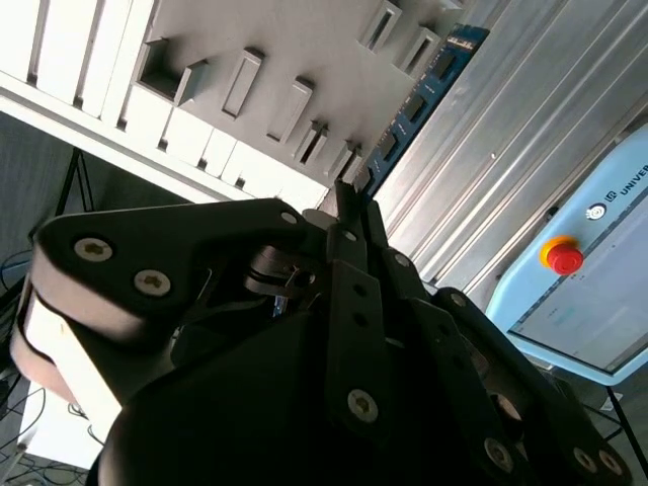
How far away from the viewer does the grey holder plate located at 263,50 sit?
The camera is 0.326 meters from the grey holder plate located at 263,50.

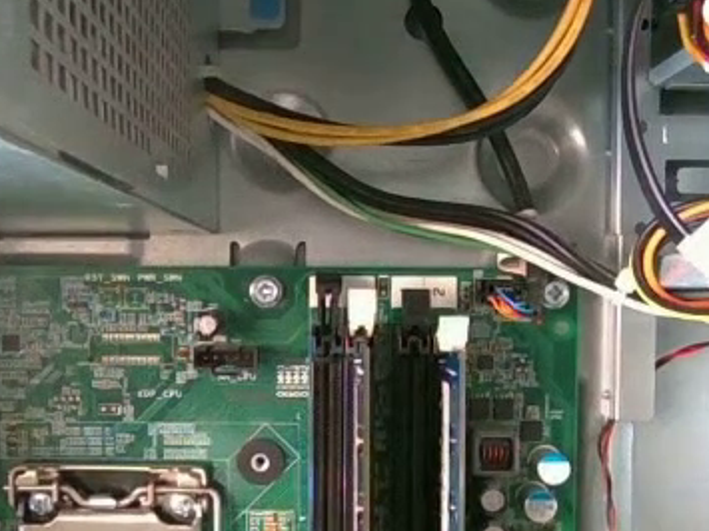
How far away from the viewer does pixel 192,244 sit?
The camera is 0.206 meters from pixel 192,244.

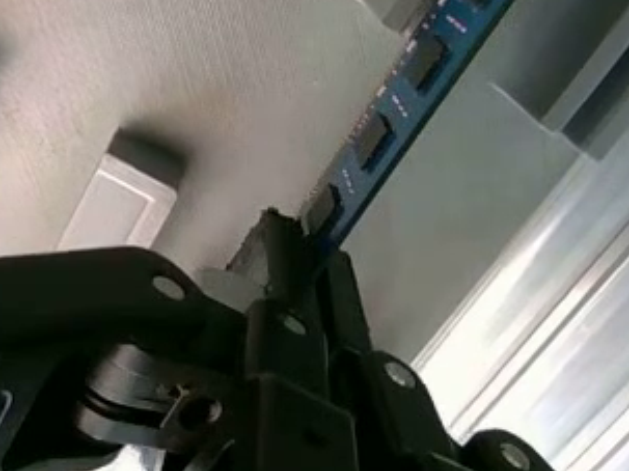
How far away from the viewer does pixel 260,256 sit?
The camera is 0.152 meters from pixel 260,256.

